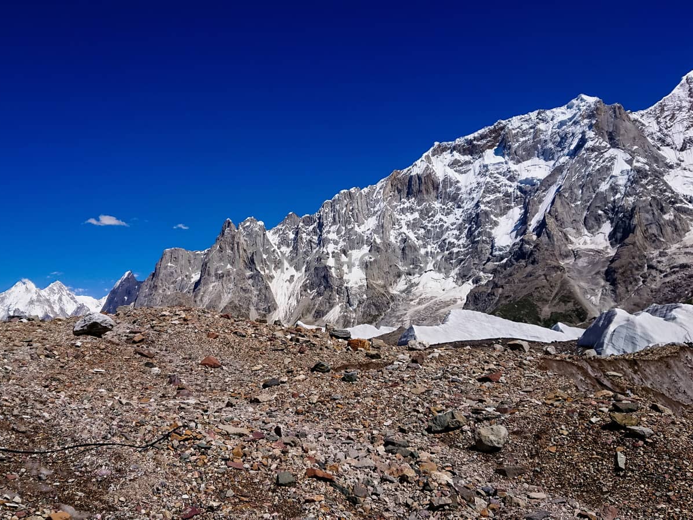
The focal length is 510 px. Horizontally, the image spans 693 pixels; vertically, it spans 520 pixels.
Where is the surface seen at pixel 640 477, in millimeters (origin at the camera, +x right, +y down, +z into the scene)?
(8045, 5998, 14666)

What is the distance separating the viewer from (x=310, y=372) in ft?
72.1

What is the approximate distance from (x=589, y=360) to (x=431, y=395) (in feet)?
55.6

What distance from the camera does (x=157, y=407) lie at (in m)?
16.7

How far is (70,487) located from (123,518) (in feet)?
5.79

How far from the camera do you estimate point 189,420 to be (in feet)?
51.2

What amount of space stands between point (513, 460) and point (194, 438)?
31.2ft

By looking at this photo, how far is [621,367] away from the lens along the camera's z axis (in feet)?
113

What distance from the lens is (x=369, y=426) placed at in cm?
1720

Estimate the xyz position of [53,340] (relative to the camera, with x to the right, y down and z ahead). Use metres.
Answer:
(-12.94, 3.55, 21.88)

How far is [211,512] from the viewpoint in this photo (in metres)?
11.4

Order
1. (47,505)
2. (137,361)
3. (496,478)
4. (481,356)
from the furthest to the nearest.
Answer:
(481,356) → (137,361) → (496,478) → (47,505)

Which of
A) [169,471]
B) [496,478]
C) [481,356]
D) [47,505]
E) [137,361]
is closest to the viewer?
[47,505]

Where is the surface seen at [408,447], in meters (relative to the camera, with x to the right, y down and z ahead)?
(1.87, 5.74, 15.84)

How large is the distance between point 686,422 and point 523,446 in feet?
17.6

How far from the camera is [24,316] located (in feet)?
94.2

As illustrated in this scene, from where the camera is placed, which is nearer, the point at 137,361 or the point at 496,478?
the point at 496,478

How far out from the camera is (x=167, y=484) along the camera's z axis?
1217 centimetres

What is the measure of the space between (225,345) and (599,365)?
22443mm

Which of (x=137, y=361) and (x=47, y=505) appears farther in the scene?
(x=137, y=361)

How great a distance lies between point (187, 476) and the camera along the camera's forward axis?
12.6 meters

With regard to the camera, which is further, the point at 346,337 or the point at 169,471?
the point at 346,337

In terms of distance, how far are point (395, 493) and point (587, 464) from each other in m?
6.01
